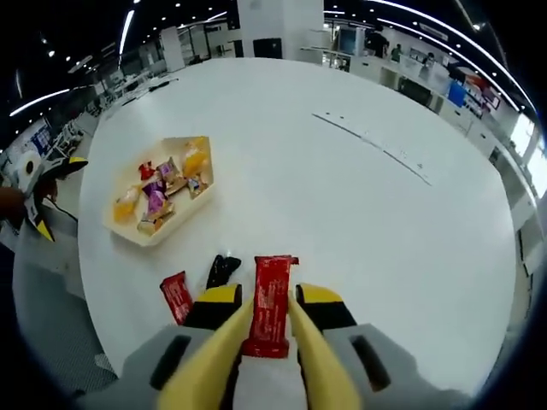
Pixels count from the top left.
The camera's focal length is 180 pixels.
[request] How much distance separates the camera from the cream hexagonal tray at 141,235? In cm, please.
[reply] 19.6
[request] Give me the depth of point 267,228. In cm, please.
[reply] 20.7
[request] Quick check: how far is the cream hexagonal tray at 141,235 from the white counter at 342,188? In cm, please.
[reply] 28.5
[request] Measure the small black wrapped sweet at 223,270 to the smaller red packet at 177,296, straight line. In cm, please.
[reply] 5.9
